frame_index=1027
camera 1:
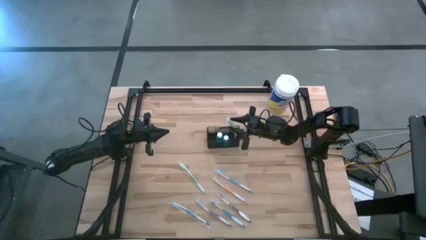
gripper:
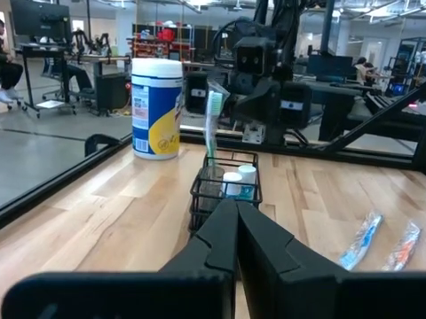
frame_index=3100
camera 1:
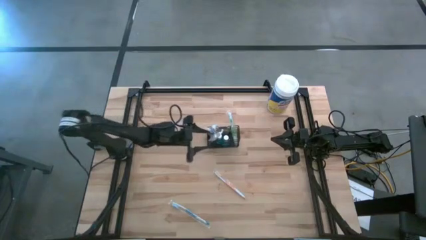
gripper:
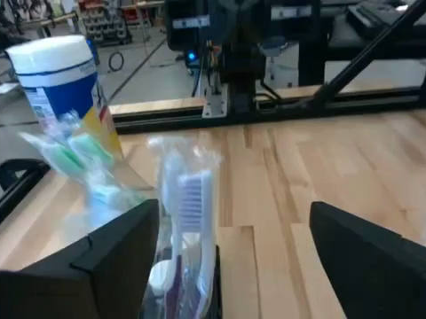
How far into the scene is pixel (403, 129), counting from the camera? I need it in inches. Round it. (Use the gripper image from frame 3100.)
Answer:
22
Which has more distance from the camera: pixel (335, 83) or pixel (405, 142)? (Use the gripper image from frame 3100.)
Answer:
pixel (335, 83)
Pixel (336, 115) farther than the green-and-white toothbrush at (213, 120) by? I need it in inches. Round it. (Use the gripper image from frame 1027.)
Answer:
29
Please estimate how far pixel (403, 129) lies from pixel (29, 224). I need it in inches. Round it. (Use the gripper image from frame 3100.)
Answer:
27
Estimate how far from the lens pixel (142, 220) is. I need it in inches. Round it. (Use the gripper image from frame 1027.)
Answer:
17
